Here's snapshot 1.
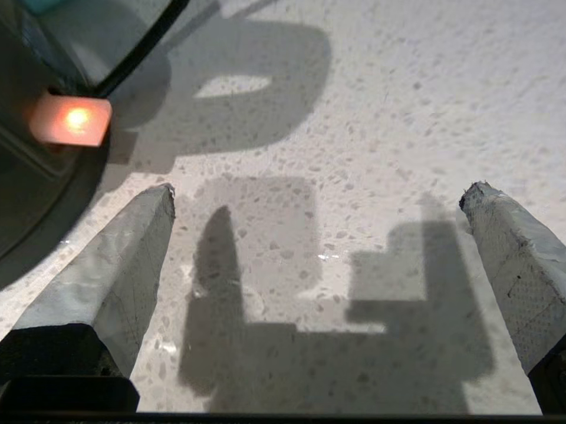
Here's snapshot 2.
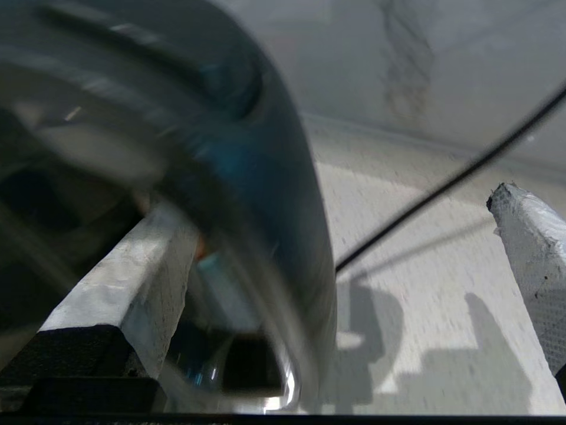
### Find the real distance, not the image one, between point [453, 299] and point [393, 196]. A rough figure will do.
Roughly 11cm.

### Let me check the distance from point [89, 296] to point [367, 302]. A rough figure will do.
Roughly 24cm.

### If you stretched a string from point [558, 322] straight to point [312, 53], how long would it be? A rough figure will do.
Roughly 24cm.

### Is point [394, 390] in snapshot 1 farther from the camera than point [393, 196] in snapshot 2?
No.

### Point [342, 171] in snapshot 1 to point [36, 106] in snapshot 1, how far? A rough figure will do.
Roughly 12cm.

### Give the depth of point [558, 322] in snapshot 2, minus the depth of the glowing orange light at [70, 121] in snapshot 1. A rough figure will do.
-5cm.

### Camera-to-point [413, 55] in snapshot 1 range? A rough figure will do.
Roughly 19cm.

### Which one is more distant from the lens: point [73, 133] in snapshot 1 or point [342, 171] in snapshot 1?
Point [342, 171] in snapshot 1.

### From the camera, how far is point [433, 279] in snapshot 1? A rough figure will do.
Roughly 14cm.

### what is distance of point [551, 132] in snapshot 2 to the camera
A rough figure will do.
Roughly 24cm.

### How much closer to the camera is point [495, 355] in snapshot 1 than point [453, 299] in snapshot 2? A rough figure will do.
15cm.

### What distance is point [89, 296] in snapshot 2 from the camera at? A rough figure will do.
Roughly 8cm.

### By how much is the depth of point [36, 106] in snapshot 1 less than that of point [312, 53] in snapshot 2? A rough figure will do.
15cm.

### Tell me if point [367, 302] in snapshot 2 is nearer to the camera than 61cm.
Yes.

